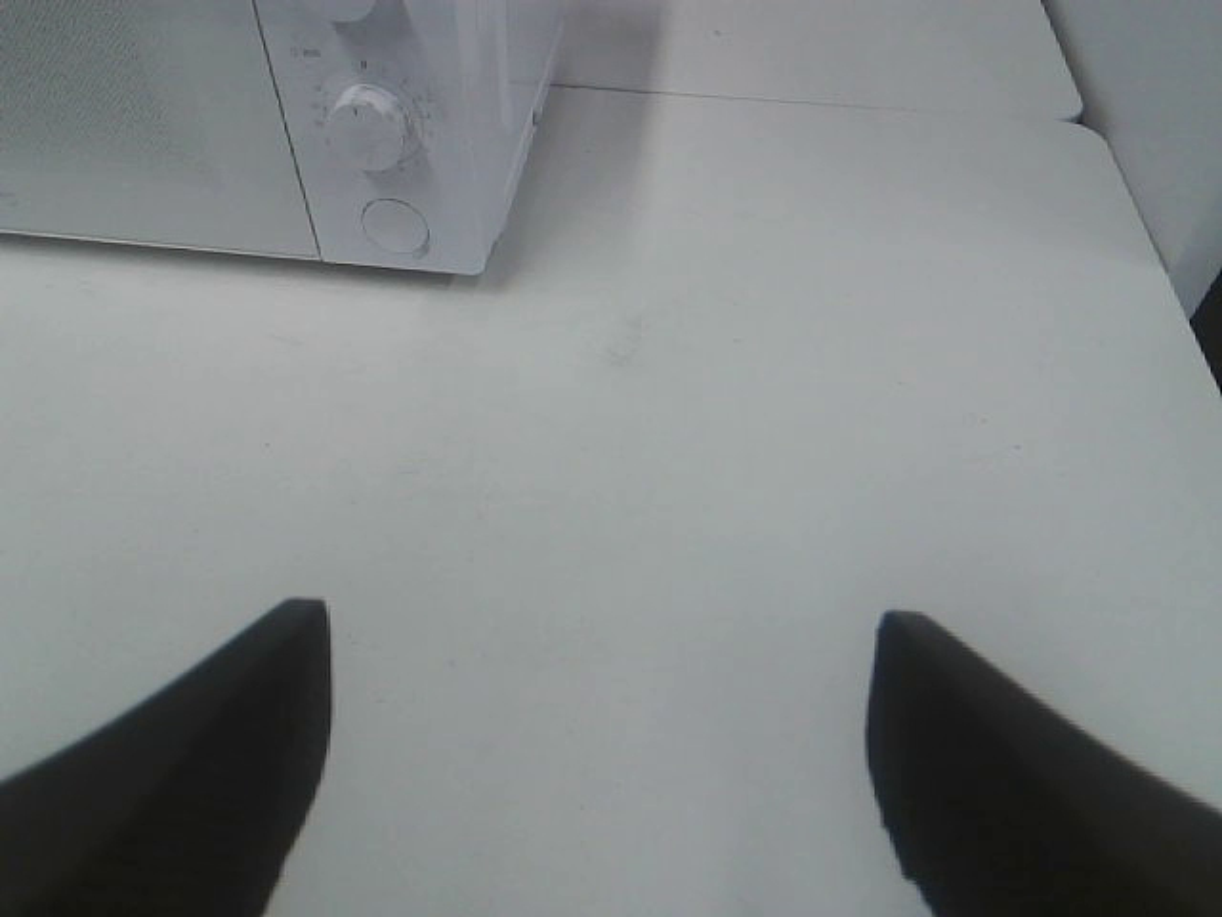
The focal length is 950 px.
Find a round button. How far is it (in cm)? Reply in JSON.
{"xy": [396, 228], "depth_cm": 51.2}
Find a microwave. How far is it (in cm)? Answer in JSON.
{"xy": [340, 132], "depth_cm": 45.5}
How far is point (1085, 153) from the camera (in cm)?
63.3
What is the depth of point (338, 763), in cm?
35.1
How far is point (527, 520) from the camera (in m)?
0.43
